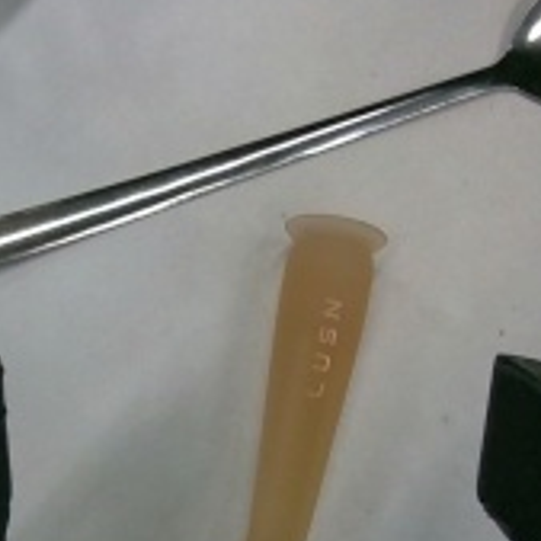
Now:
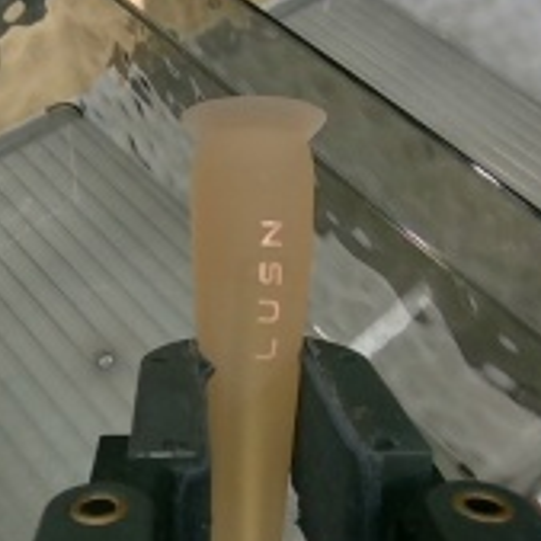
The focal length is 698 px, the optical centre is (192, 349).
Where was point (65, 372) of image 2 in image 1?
out of view
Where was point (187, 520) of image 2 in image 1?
on the gripper
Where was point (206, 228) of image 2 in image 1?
moved
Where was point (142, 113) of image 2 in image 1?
out of view
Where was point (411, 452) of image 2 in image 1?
on the gripper
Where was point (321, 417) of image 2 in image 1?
on the gripper
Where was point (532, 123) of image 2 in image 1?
out of view
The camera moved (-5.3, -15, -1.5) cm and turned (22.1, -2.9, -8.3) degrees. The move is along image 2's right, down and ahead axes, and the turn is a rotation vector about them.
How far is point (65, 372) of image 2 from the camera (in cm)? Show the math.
Match in image 1: out of view, so can't triangulate
Depth by eye ≈ 26.1 cm
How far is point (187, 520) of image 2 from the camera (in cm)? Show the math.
Match in image 1: it moves with the camera, so can't triangulate
Depth by eye ≈ 7.4 cm
